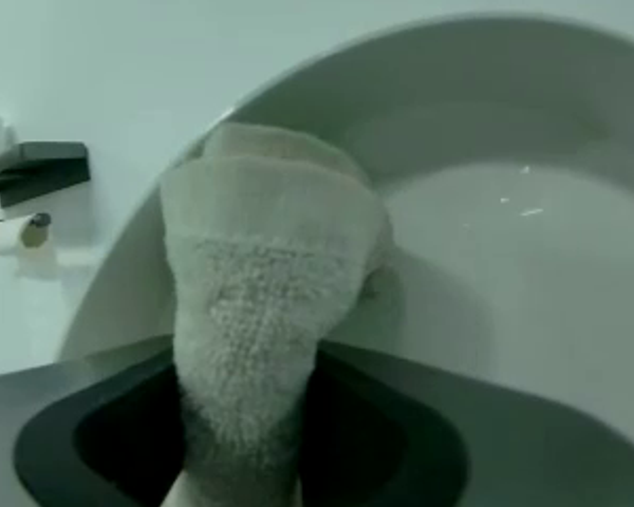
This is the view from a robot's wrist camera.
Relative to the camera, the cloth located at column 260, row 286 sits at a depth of 77 mm.
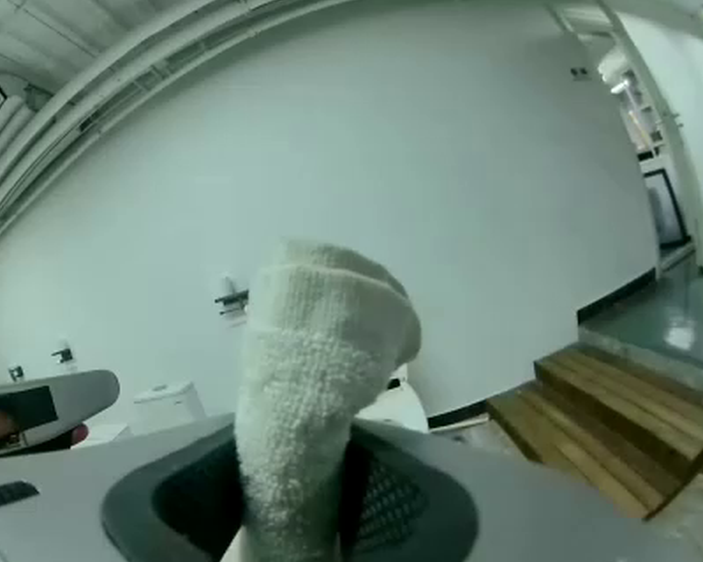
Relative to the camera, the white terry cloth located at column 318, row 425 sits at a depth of 70 mm.
